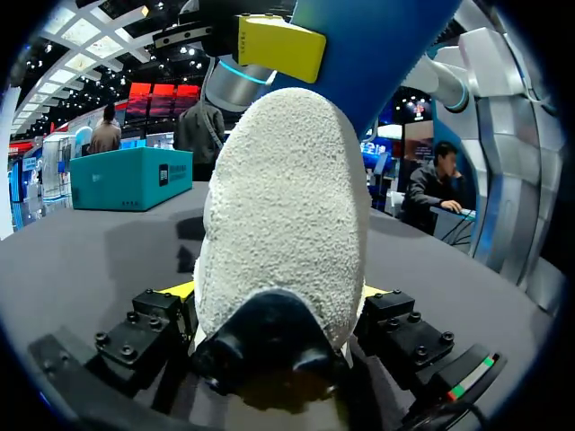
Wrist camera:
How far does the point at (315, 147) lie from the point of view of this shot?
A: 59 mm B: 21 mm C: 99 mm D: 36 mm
A
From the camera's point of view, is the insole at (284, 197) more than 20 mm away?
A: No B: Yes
B
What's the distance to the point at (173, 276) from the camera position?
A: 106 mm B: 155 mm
B
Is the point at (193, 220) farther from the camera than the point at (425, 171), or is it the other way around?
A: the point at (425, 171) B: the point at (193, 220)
A
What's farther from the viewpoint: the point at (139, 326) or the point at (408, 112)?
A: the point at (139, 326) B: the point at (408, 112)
B
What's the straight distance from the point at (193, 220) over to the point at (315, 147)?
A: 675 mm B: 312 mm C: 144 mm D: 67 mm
B
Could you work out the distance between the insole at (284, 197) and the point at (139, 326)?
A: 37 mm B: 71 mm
B
